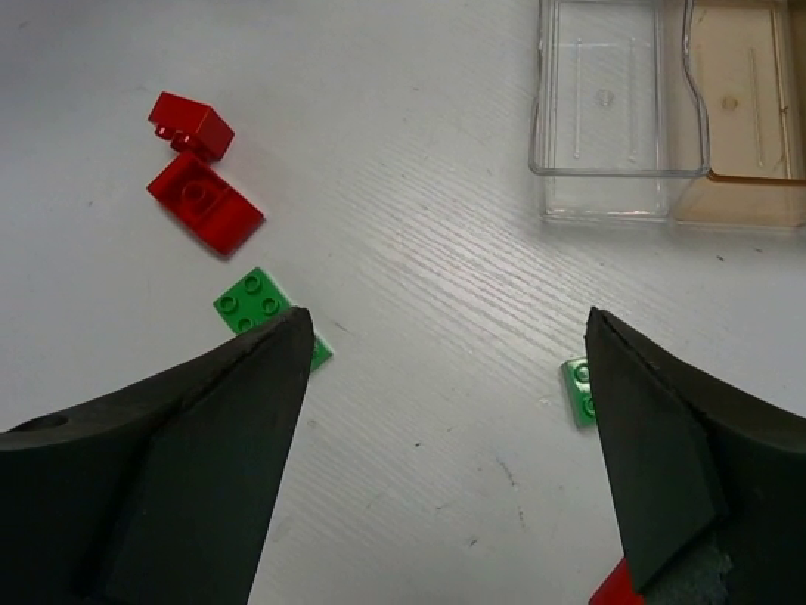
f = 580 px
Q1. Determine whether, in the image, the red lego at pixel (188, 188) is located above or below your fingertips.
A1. In the image, the red lego at pixel (188, 188) is above the fingertips.

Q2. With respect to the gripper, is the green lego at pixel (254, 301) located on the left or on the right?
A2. Left, that's it.

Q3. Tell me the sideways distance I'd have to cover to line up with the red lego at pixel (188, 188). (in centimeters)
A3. 15.2 cm to the left, approximately.

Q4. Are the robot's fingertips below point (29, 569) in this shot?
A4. No.

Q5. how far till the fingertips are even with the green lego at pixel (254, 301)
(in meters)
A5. About 0.097 m along the axis.

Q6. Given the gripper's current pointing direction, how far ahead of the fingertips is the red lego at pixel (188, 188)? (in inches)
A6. 5.9 in along the approach axis.

